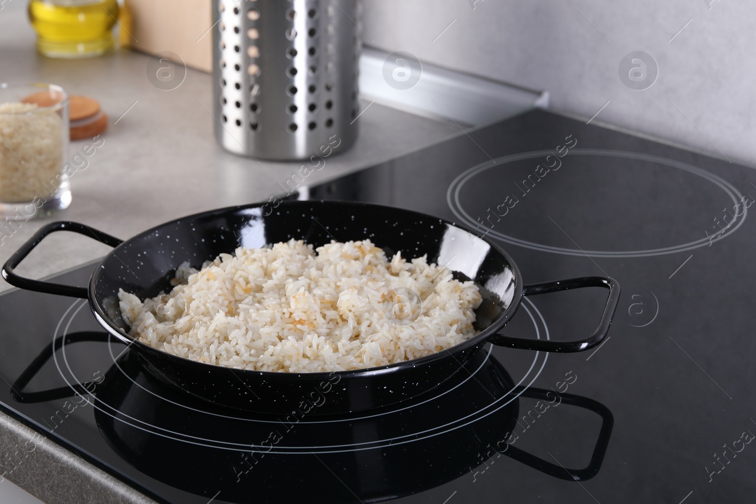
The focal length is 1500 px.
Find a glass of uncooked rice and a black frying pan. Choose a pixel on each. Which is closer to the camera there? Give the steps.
Glass of uncooked rice: at (18, 149), depth ~ 105.5 cm
Black frying pan: at (318, 229), depth ~ 95.2 cm
Depths: 95.2 < 105.5
Answer: black frying pan
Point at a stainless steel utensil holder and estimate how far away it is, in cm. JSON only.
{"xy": [284, 38], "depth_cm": 112.1}
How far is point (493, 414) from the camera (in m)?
0.829
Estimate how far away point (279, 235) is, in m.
0.947
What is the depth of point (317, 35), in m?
1.127
